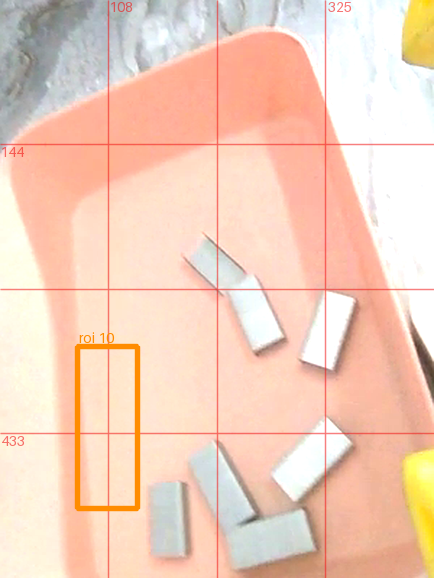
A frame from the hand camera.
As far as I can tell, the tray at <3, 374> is 19.3 centimetres from the camera.
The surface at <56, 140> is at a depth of 23.1 centimetres.
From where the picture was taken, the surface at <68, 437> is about 21.3 centimetres away.
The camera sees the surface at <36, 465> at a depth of 19.5 centimetres.
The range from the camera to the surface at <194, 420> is 20.3 centimetres.
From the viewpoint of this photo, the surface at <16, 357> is 20.0 centimetres away.
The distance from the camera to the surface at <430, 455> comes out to 9.1 centimetres.
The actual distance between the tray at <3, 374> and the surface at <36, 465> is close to 3.3 centimetres.
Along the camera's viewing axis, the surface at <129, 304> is 23.0 centimetres out.
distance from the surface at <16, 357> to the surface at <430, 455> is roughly 15.1 centimetres
